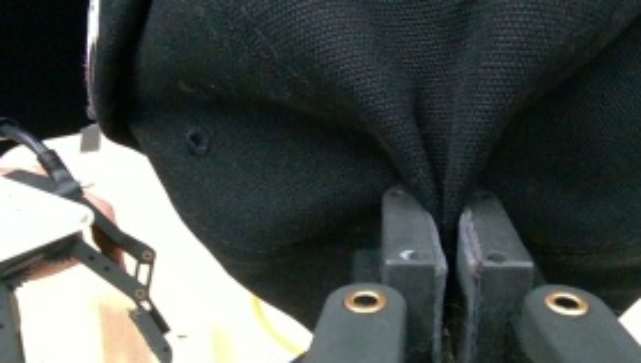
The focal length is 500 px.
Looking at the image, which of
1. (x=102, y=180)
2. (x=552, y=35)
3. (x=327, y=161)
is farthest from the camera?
(x=102, y=180)

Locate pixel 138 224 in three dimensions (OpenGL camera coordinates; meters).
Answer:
(-0.170, -0.041, -0.501)

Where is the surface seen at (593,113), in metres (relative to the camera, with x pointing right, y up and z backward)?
(0.052, 0.013, -0.088)

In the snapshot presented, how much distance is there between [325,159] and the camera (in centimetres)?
10.9

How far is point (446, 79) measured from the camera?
0.282ft

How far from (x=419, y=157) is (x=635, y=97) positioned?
0.04 m

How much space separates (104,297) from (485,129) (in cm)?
42.7

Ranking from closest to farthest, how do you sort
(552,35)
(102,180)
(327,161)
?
1. (552,35)
2. (327,161)
3. (102,180)

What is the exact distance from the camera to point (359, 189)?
105mm

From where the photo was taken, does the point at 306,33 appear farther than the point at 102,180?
No

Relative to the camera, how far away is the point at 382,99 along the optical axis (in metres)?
0.09

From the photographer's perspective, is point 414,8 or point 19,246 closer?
point 414,8

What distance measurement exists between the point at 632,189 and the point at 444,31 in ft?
0.17

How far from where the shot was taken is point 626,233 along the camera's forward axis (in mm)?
99

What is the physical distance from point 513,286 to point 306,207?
5.3 centimetres

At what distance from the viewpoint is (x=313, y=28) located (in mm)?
85

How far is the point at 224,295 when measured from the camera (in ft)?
1.43

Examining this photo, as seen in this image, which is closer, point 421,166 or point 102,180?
point 421,166

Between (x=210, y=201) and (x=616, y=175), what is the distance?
0.10m

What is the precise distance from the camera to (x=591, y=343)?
5.7cm

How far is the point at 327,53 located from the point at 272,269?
6.6 centimetres

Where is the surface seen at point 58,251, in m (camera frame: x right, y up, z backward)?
(-0.145, -0.039, -0.299)

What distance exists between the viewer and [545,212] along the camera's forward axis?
100 mm
